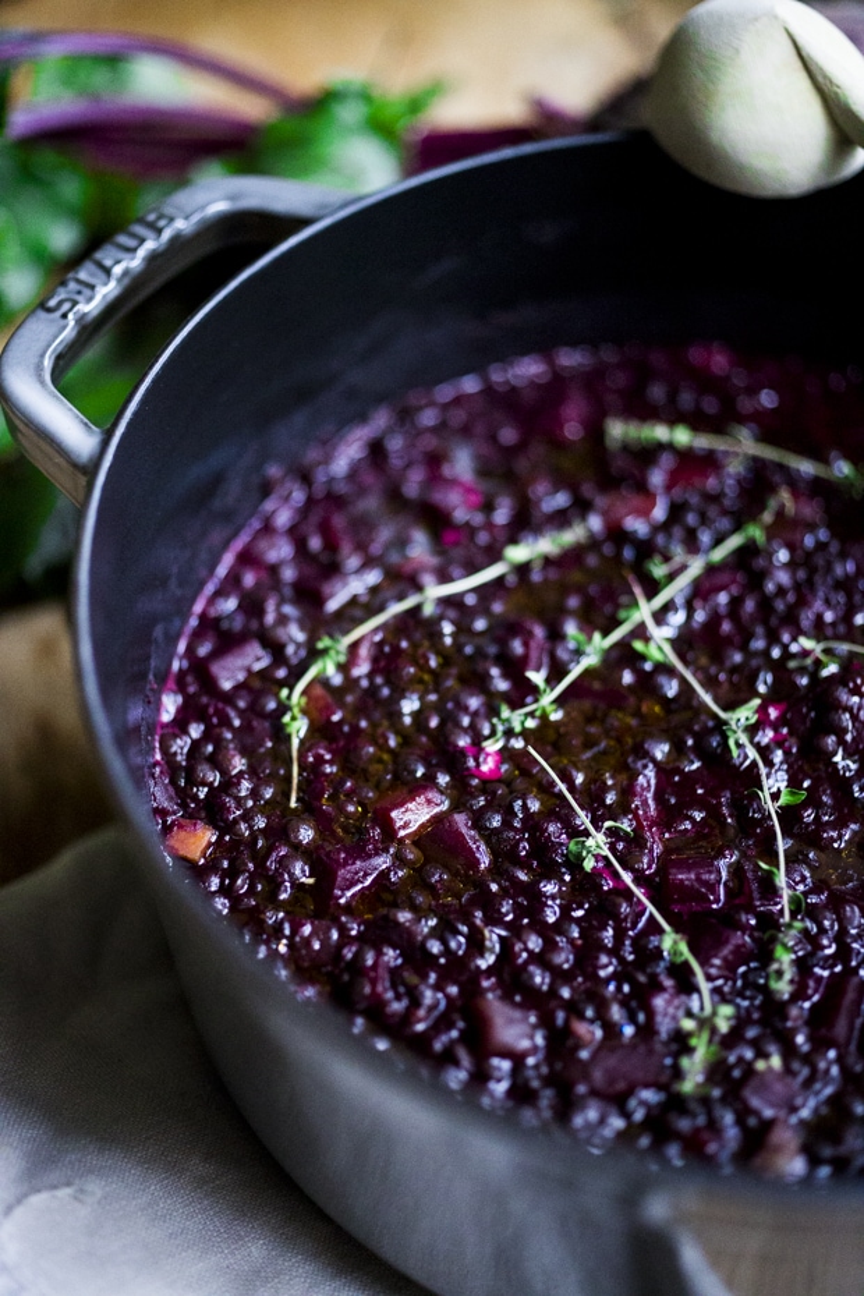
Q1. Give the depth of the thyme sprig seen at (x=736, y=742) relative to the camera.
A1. 36.3cm

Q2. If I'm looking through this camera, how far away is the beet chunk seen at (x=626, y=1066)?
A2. 32.2cm

